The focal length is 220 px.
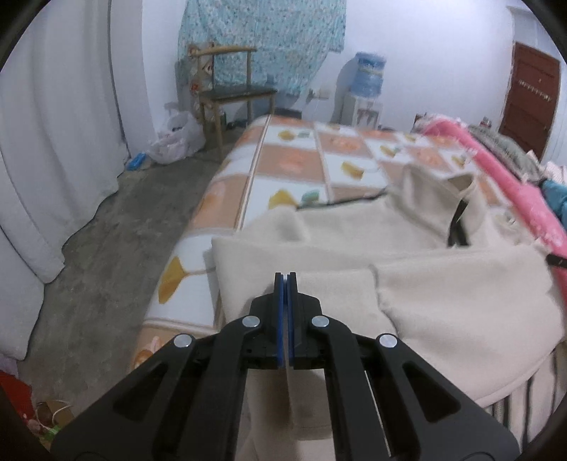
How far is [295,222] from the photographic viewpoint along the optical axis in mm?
189

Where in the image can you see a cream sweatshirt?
[407, 248]

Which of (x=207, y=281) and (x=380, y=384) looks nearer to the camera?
(x=380, y=384)

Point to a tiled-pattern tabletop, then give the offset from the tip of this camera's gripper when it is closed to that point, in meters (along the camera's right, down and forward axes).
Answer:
(301, 163), offset (0.022, -0.125, 0.175)

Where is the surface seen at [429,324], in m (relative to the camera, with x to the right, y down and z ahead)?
(0.103, 0.070, 0.119)

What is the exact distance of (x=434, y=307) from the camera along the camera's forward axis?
0.132m

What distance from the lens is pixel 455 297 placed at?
0.465 feet

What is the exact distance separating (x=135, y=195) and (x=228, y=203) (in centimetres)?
111.6

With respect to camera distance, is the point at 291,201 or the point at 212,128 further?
the point at 212,128

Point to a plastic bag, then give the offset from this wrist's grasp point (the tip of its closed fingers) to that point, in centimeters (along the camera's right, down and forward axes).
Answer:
(177, 139), offset (-70.4, -60.1, 108.3)

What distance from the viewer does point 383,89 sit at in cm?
146.8

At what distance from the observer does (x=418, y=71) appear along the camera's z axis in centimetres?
128.6

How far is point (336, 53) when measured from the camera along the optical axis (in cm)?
133.3

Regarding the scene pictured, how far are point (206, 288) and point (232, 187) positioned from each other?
5.26 inches

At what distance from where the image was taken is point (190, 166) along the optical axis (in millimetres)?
1218

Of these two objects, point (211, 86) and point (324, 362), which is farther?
point (211, 86)

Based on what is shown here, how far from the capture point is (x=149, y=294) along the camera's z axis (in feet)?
2.080

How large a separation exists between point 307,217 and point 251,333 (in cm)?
14.2

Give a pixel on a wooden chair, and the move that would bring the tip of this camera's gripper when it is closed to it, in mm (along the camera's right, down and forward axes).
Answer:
(227, 92), offset (-342, -820, 943)

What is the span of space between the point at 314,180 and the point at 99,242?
1070 millimetres

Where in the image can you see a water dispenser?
(368, 85)

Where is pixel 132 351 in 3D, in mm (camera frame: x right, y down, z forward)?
(-491, 400, 482)
